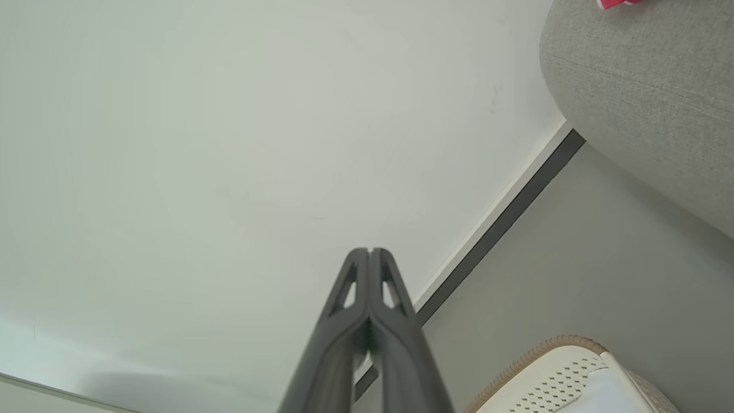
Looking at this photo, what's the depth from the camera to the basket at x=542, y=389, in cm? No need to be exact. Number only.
47
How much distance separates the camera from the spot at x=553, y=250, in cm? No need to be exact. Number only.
67
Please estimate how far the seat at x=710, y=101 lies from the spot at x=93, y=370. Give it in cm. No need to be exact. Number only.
130
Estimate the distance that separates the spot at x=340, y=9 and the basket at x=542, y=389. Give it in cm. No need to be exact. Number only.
62
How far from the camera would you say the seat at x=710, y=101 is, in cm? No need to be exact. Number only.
20
